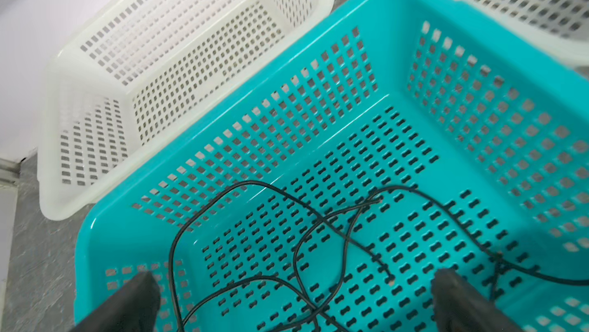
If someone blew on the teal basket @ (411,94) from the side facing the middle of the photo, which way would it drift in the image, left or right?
Right
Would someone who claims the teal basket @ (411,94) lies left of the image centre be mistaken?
Yes
